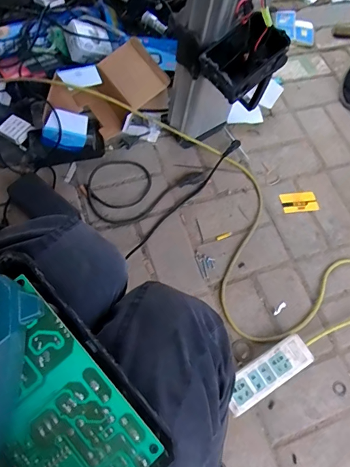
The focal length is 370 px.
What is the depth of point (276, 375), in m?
0.665
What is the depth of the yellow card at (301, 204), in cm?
88.4
